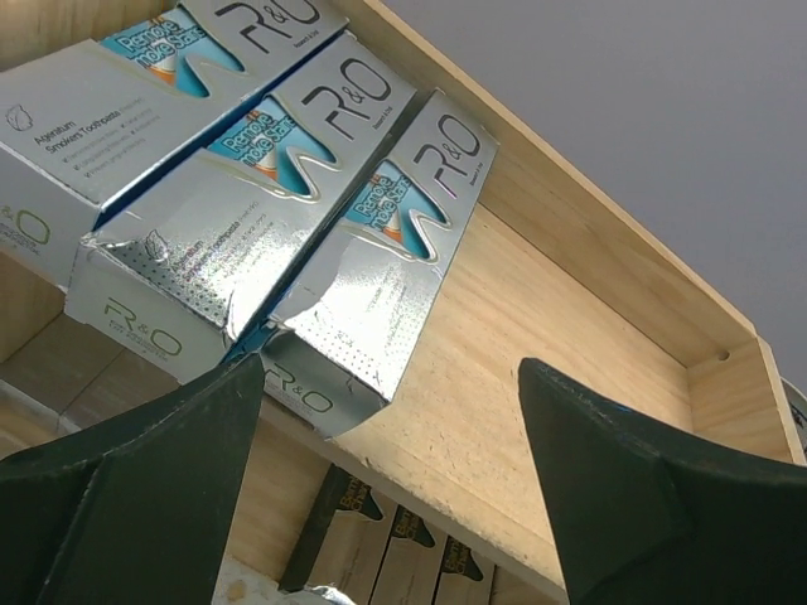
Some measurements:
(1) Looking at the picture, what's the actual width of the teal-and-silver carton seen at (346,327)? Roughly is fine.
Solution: about 4 cm
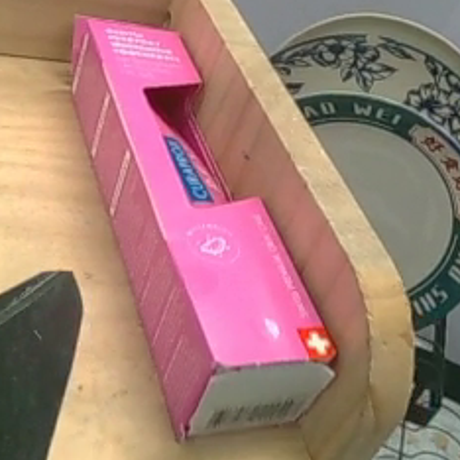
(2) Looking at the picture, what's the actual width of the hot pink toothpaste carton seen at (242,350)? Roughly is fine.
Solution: about 4 cm
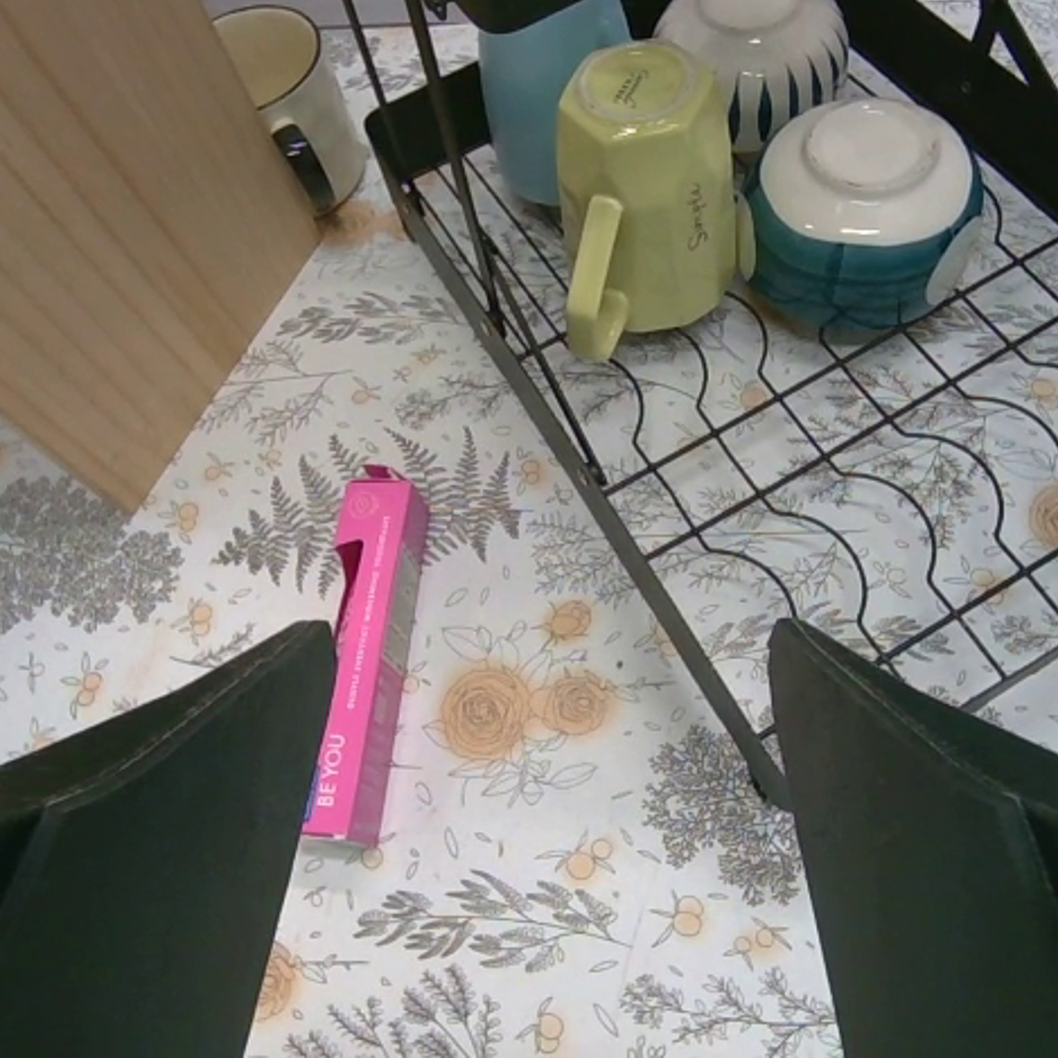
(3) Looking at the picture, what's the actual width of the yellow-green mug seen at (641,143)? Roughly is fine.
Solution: about 7 cm
